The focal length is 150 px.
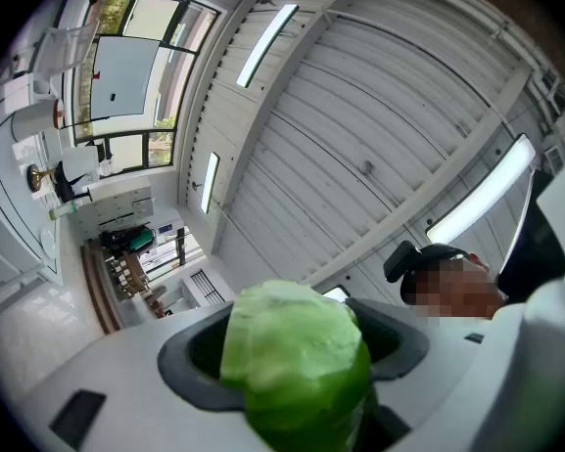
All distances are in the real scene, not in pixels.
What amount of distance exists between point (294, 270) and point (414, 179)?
1.991 m

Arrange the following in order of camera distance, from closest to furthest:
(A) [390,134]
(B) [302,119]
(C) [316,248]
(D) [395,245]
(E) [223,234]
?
(A) [390,134]
(D) [395,245]
(B) [302,119]
(C) [316,248]
(E) [223,234]

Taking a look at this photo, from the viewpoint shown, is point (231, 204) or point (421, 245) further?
point (231, 204)

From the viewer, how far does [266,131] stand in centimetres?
176.6

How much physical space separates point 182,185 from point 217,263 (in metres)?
2.321

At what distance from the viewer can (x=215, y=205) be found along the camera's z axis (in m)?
2.988

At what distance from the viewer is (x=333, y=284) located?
192.2cm

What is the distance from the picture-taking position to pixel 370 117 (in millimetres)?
1075

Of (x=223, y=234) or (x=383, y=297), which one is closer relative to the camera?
(x=383, y=297)

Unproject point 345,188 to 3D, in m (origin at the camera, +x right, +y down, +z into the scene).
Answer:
(0.657, -0.403, 1.458)

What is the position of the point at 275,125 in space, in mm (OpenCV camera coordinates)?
(-100, -1264, 1666)

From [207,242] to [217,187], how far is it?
5.356ft

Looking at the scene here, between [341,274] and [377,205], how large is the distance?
99.3cm

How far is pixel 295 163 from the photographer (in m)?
1.699

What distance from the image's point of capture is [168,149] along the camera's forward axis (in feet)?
9.514

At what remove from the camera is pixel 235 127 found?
2.048 meters

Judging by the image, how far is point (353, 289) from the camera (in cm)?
175.4

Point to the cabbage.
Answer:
(294,367)
